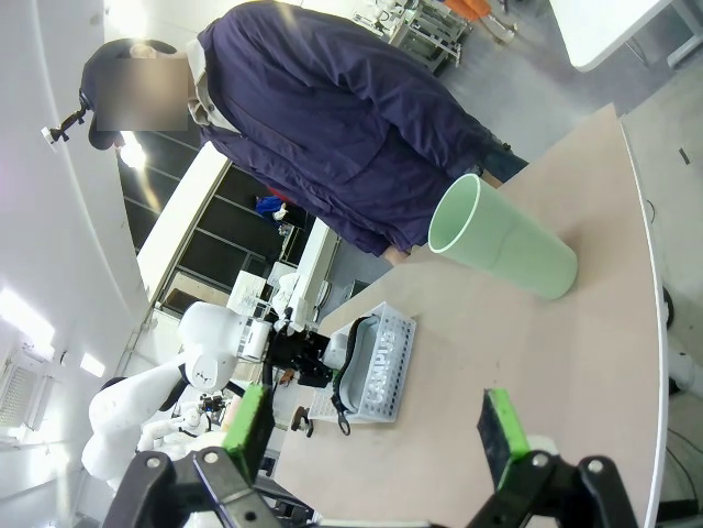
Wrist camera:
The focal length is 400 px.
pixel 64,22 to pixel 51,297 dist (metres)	2.13
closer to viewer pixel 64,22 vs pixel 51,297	pixel 64,22
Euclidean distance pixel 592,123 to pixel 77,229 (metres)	3.57
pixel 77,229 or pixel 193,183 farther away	pixel 193,183
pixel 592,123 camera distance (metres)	0.44
